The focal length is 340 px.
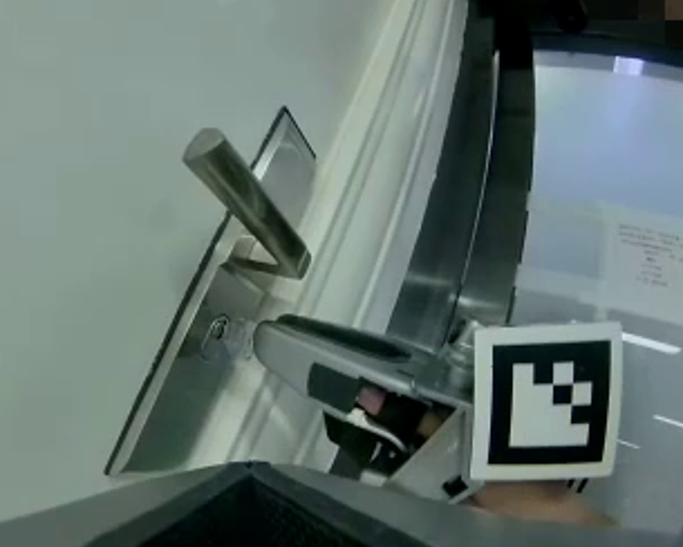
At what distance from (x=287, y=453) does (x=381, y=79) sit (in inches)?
17.53

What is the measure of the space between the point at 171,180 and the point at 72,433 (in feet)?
0.589

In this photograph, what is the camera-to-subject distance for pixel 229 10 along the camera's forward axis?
0.215 metres

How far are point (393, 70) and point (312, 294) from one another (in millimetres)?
318

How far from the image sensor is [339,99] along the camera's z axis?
37.1cm

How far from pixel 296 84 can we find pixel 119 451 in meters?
0.347

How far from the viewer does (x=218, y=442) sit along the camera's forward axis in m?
0.251

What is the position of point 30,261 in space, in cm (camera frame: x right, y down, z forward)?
(-15.4, -1.0, 12.3)

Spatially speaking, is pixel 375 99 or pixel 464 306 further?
pixel 464 306

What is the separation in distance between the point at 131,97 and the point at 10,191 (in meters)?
0.090

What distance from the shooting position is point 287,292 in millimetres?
305

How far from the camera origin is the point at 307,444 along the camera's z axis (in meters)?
0.327

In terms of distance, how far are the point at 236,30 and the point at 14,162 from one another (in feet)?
0.631

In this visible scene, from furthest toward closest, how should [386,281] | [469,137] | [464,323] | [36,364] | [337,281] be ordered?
[469,137], [386,281], [337,281], [464,323], [36,364]

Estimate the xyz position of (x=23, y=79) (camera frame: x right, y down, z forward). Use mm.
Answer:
(-144, -102, 105)

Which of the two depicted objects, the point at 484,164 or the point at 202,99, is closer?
the point at 202,99

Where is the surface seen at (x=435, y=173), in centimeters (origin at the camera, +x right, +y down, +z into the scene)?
(19.6, -20.3, 70.7)

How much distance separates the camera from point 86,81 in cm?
13.5

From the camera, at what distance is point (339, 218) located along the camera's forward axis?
13.56 inches

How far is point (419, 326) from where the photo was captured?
0.611 metres

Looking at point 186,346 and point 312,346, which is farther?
point 186,346

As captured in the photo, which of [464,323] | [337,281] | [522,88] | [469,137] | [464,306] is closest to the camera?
[464,323]

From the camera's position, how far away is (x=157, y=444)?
204 millimetres
